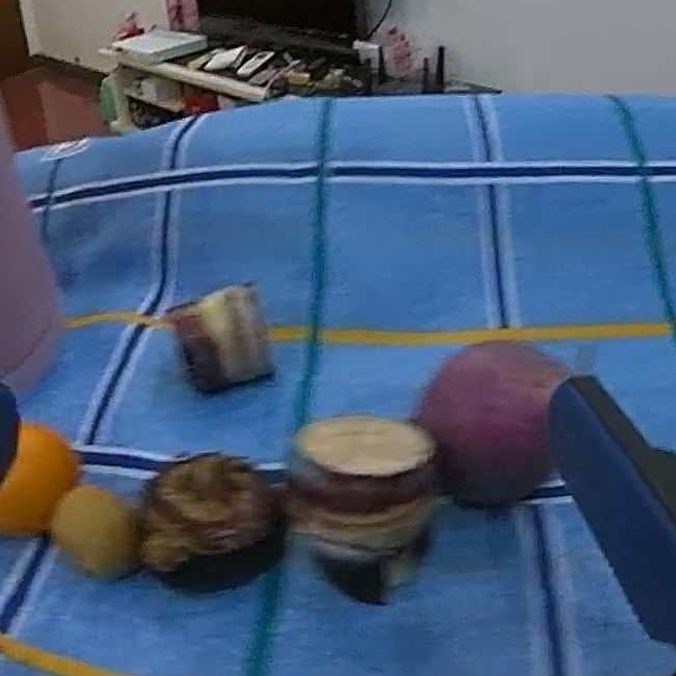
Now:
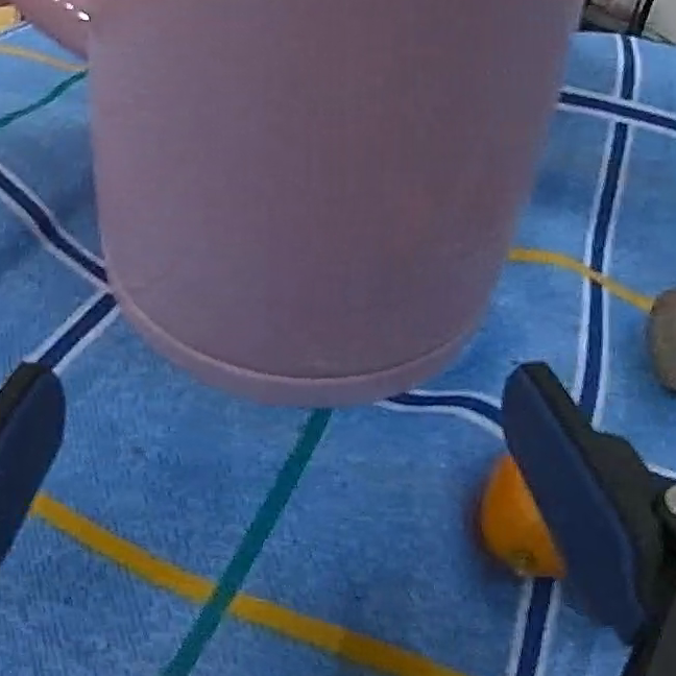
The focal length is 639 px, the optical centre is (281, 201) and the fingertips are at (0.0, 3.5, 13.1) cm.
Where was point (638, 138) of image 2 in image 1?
[184, 197]
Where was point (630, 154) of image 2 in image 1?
[178, 213]
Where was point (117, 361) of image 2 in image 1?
out of view
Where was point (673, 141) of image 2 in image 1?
[213, 189]
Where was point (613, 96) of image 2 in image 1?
[161, 171]
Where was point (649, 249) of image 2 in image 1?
[206, 283]
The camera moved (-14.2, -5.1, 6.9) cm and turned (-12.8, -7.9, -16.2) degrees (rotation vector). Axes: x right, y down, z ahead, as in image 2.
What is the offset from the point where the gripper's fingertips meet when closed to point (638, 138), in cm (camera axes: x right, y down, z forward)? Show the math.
In image 1: (184, 197)
Lens distortion: too large to triangulate
Estimated depth ≈ 23.5 cm
Right of the camera ≈ 14.8 cm
Down from the camera ≈ -2.6 cm
From the fingertips = (right, down, depth) - fingertips = (14.8, -2.6, 23.5) - (0.0, 3.5, 13.1) = (14.8, -6.1, 10.4) cm
Is that point where the fingertips would close? no
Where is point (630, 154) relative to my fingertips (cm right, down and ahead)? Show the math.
In image 1: (178, 213)
Lens distortion: too large to triangulate
Estimated depth ≈ 23.6 cm
Right of the camera ≈ 14.4 cm
Down from the camera ≈ -1.9 cm
From the fingertips = (right, down, depth) - fingertips = (14.4, -1.9, 23.6) - (0.0, 3.5, 13.1) = (14.4, -5.4, 10.5) cm
Is that point where the fingertips would close? no
